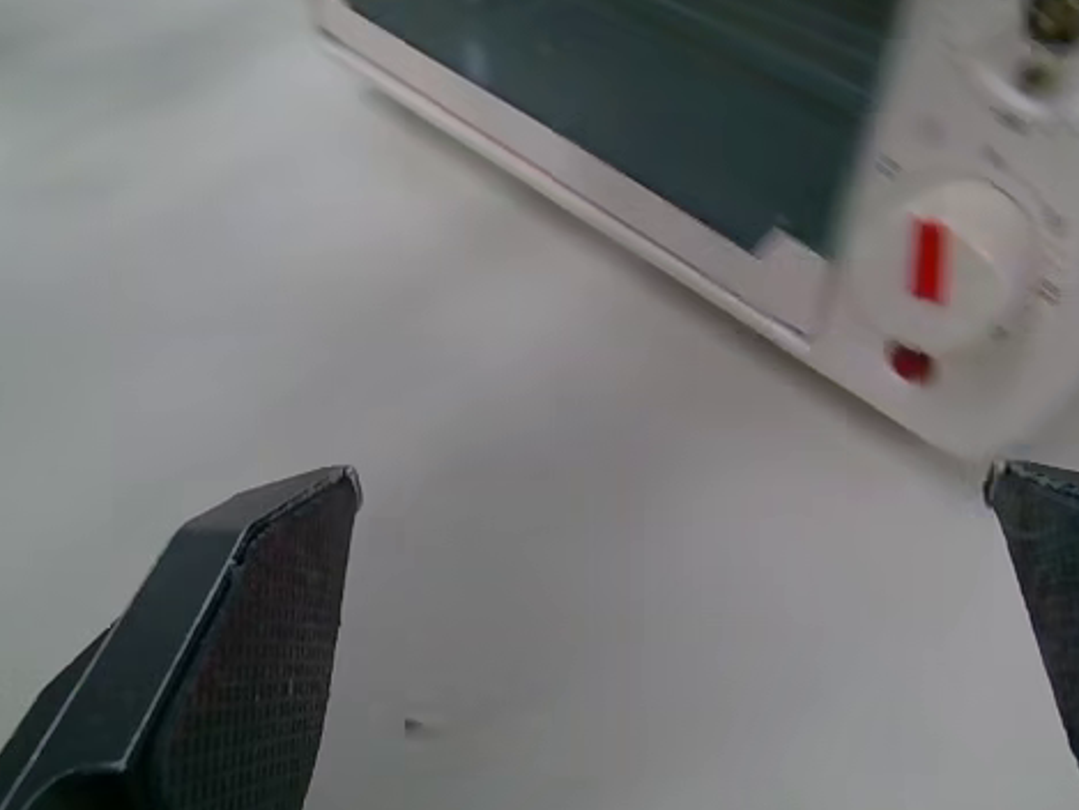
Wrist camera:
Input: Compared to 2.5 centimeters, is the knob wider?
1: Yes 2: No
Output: 1: Yes
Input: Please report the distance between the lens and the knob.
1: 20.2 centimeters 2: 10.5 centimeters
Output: 1: 20.2 centimeters
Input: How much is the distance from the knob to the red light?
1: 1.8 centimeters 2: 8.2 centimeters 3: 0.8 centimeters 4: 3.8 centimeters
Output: 4: 3.8 centimeters
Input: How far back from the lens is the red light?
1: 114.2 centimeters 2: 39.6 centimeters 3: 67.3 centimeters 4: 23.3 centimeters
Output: 4: 23.3 centimeters
